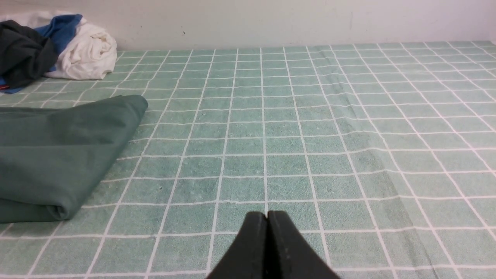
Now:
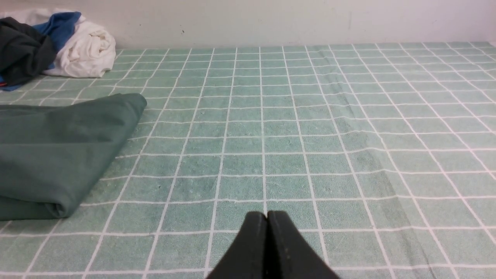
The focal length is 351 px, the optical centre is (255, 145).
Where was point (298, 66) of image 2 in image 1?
[299, 67]
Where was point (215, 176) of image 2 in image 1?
[216, 177]
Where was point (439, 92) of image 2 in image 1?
[441, 91]
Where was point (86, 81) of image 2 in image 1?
[88, 83]
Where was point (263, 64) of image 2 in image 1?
[264, 65]
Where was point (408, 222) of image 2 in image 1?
[411, 223]
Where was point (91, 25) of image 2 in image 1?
[92, 27]
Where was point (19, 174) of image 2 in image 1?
[21, 176]
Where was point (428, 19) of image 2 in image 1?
[430, 18]
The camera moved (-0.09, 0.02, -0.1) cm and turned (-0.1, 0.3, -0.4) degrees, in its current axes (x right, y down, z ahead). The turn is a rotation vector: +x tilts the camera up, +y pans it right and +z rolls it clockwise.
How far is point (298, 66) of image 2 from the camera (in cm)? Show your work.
Match in image 1: (299, 67)
Lens distortion: small
Corrected for the turn = (299, 67) rotated by (0.1, -0.3, 0.4) degrees = (298, 67)
Parallax in y = 67 - 66 = 1 px, too small to triangulate
Estimated depth ≈ 65.2 cm
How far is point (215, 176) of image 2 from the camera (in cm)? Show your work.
Match in image 1: (216, 177)
Lens distortion: small
Corrected for the turn = (216, 177) rotated by (0.1, -0.3, 0.4) degrees = (214, 176)
Parallax in x = 214 - 215 = -1 px, too small to triangulate
Estimated depth ≈ 38.2 cm
